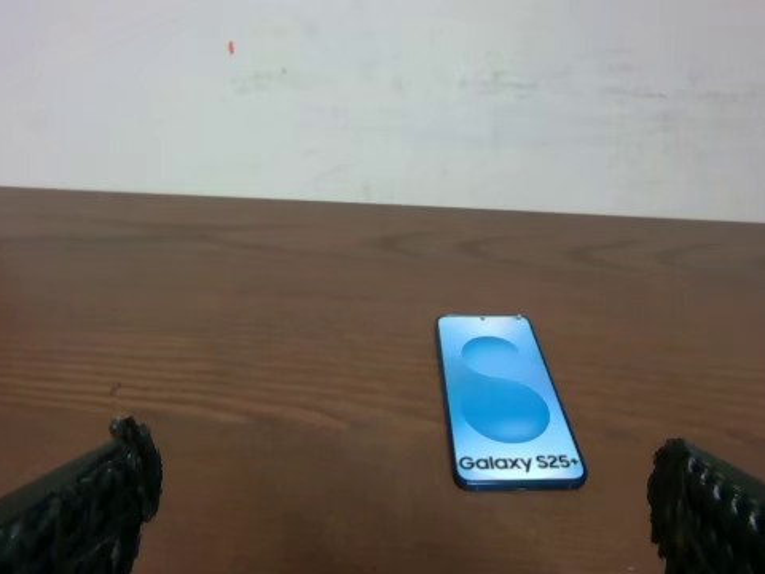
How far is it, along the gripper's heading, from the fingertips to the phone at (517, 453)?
15.4 cm along the approach axis.
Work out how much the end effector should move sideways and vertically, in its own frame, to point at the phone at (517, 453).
Move 6.4 cm right and 14.3 cm down.
